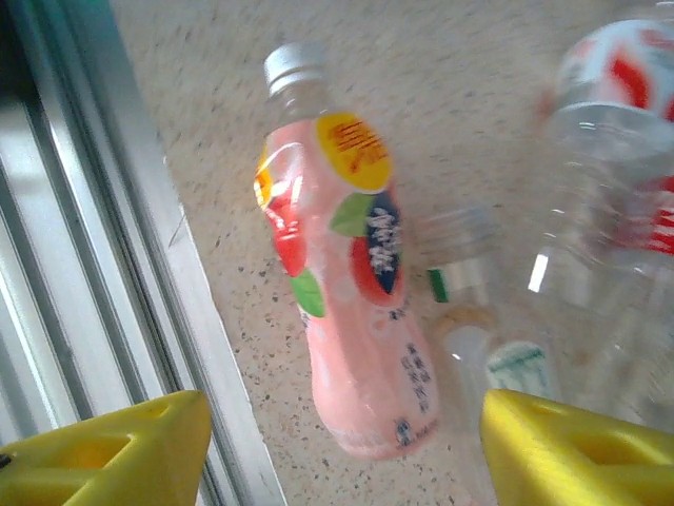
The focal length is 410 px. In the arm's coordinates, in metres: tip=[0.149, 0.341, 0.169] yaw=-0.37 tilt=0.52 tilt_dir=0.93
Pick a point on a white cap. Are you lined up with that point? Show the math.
White cap: pixel (293, 62)
Spot straight below the gripper: (309, 337)
Gap right in the image ~ -0.008 m
Gap up in the image ~ 0.132 m
Image right, in the arm's axes = (cos(yaw), sin(yaw)) = (cos(-0.37), sin(-0.37)) = (0.932, -0.362)
Image up, in the arm's axes = (-sin(yaw), cos(yaw)) = (0.362, 0.932)
Move = gap right * image right + gap up * image up = -0.008 * (0.932, -0.362) + 0.132 * (0.362, 0.932) = (0.040, 0.126) m
New position = tip + move = (0.149, 0.341) + (0.040, 0.126) = (0.189, 0.467) m
Length of the move = sqrt(0.040**2 + 0.126**2) = 0.132 m
Lined up (within 0.02 m)? 0.132 >= 0.02, so no
